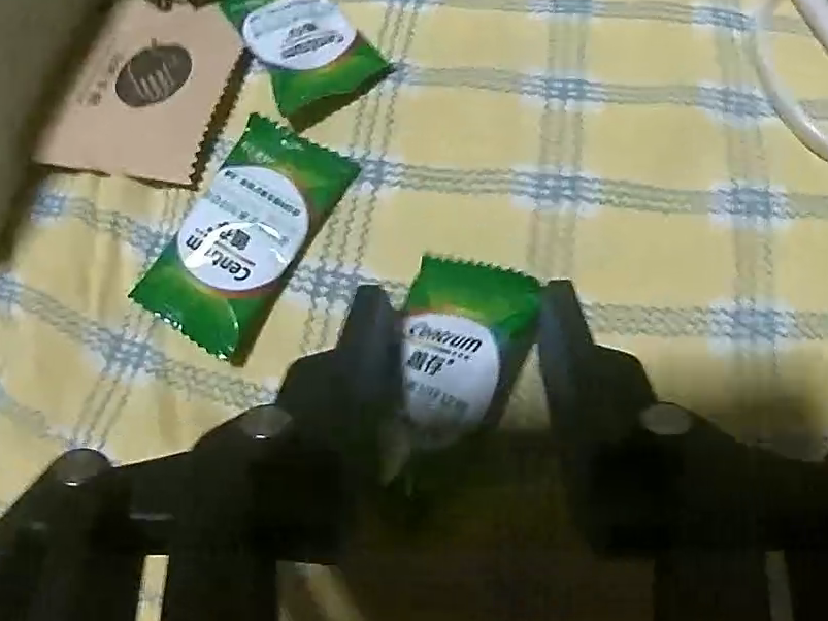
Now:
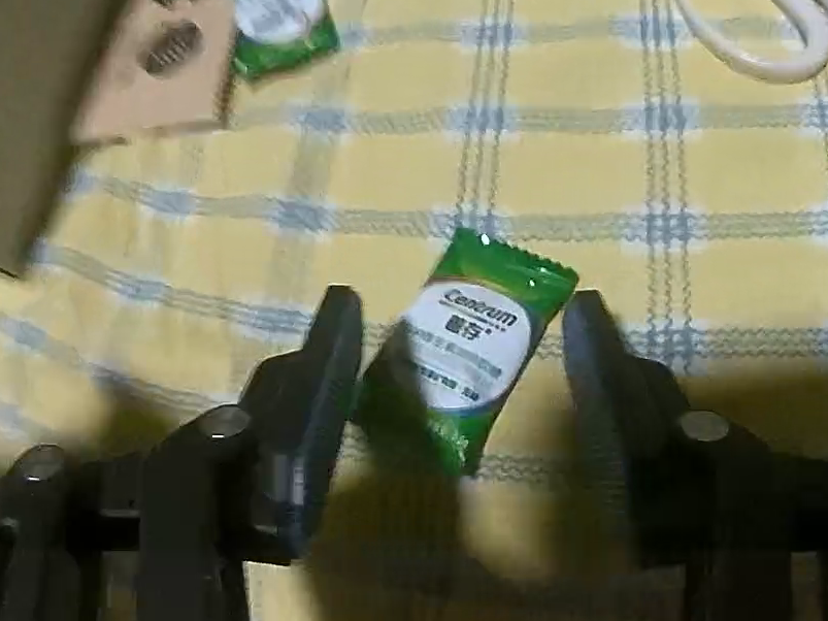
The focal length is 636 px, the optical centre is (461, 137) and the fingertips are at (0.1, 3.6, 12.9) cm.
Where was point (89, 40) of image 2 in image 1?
[71, 36]
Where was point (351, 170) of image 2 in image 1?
[392, 233]
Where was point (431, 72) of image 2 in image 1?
[490, 125]
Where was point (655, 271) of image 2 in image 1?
[741, 371]
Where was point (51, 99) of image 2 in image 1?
[19, 102]
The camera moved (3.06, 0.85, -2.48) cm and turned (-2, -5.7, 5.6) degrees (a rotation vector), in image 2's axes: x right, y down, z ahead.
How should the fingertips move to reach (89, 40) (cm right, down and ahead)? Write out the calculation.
Match in image 1: (71, 36)
Lens distortion: large, but it has little effect on this depth
Without the rotation = (71, 36) rotated by (2, 5.7, -5.6) degrees = (143, 53)
Shift in x = 143 - 89 = 54 px
Pixels from centre = 143 - 461 = -318 px
Depth = (focal length * move right - pixels from centre * move ahead) / shift = (636 * 3.06 - (-318) * (-2.48)) / 54 = (1946.16 - 788.64) / 54 = 1157.52 / 54 = 21.4 cm
Right of the camera: about -14.4 cm
Down from the camera: about -3.8 cm
Offset = (right, down, depth) - fingertips = (-14.4, -3.8, 21.4) - (0.1, 3.6, 12.9) = (-14.5, -7.4, 8.5) cm
Would the fingertips close on that exact spot? no
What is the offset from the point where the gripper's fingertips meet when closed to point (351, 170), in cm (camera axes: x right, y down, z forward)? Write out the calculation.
Match in image 1: (392, 233)
Lens distortion: small
Without the rotation = (392, 233) rotated by (2, 5.7, -5.6) degrees = (464, 213)
Shift in x = 464 - 351 = 113 px
Pixels from centre = 464 - 461 = 3 px
Depth = (focal length * move right - pixels from centre * move ahead) / shift = (636 * 3.06 - 3 * (-2.48)) / 113 = (1946.16 - (-7.44)) / 113 = 1953.6 / 113 = 17.3 cm
Right of the camera = (x - centre x) * depth / focal length = (351 - 461) * 17.3 / 636 = -3.0 cm
Down from the camera = (y - centre y) * depth / focal length = (170 - 137) * 17.3 / 636 = 0.9 cm
Offset = (right, down, depth) - fingertips = (-3.0, 0.9, 17.3) - (0.1, 3.6, 12.9) = (-3.1, -2.7, 4.4) cm
Would the fingertips close on that exact spot? no
